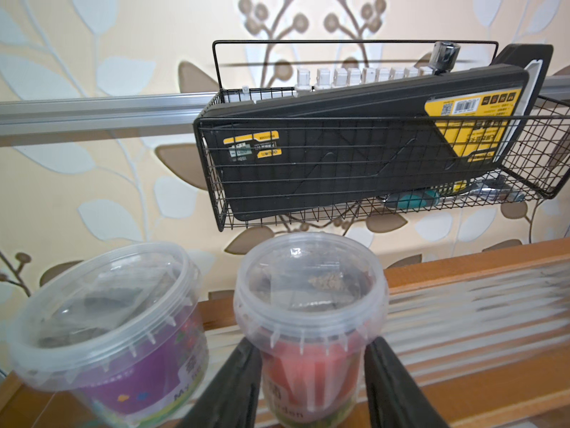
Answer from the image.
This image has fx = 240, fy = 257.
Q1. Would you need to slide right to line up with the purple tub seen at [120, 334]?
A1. no

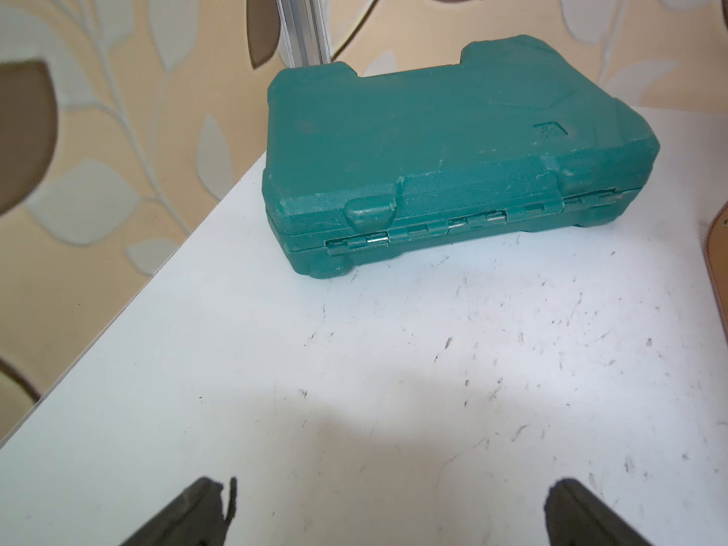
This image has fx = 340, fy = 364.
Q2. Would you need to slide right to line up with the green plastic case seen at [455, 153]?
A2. yes

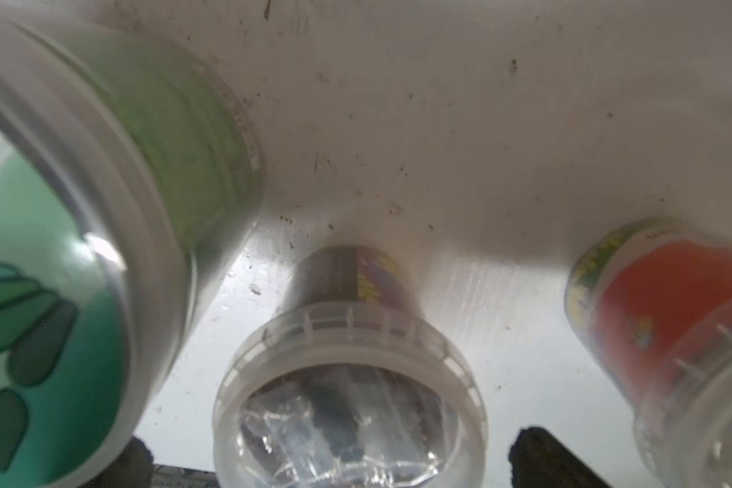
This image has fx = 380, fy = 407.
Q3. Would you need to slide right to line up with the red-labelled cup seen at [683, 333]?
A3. yes

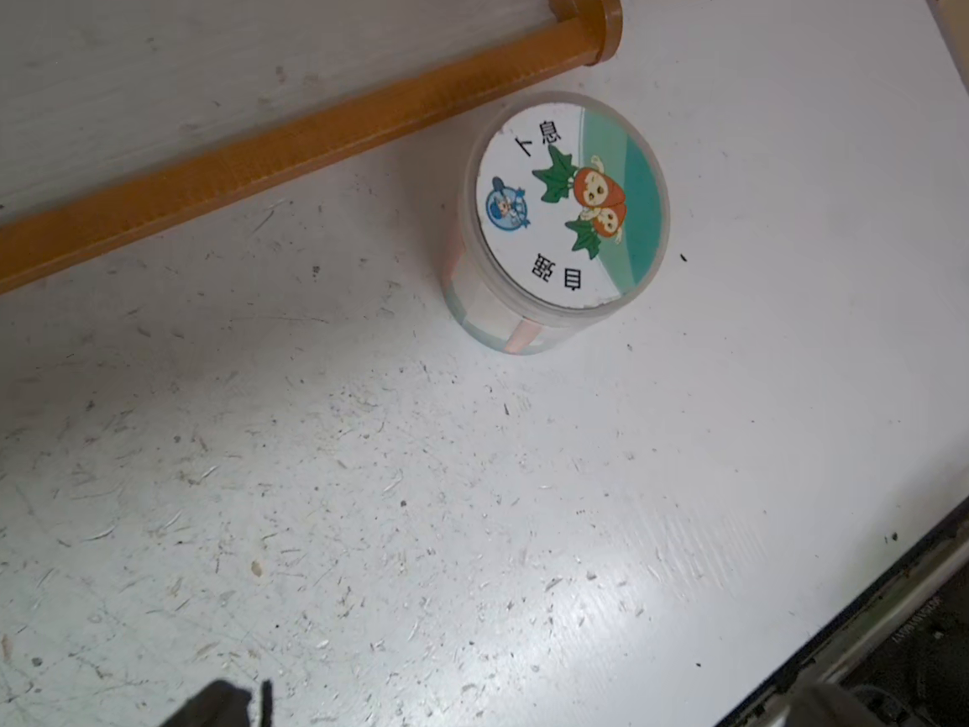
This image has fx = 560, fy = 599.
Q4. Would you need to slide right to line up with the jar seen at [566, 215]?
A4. yes

